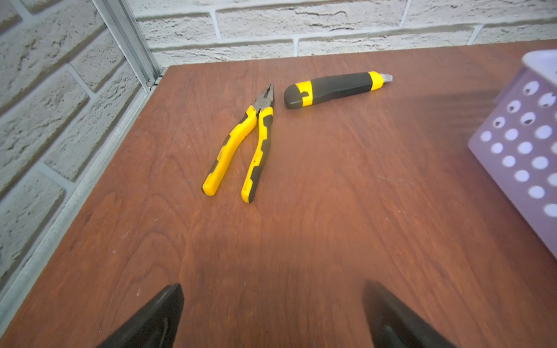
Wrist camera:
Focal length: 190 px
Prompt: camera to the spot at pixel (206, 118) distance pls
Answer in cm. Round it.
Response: approximately 27 cm

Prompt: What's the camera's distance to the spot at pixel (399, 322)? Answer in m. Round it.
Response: approximately 0.07 m

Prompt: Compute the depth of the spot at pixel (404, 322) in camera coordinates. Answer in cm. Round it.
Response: approximately 7 cm

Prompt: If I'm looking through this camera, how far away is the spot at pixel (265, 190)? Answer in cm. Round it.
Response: approximately 19 cm

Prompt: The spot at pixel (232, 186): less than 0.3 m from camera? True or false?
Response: true

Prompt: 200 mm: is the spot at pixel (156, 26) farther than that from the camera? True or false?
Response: true

